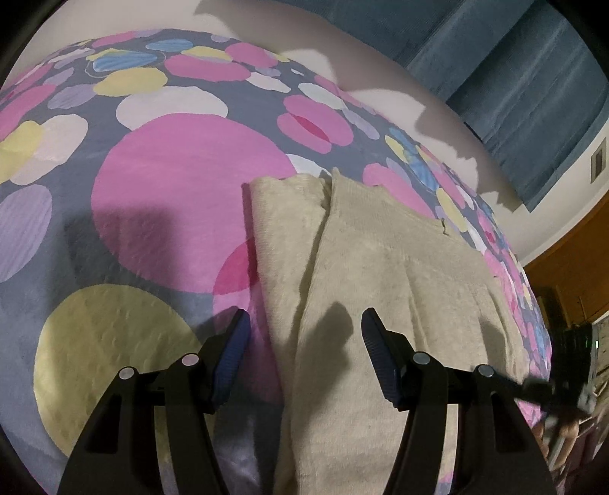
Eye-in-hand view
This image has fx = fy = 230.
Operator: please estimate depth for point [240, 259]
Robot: 12.8cm
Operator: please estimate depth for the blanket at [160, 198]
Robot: 12.0cm
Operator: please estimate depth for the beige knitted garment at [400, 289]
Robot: 16.8cm
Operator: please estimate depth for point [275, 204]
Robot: 14.9cm
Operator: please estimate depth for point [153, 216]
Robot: 11.2cm
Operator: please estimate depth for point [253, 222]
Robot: 14.3cm
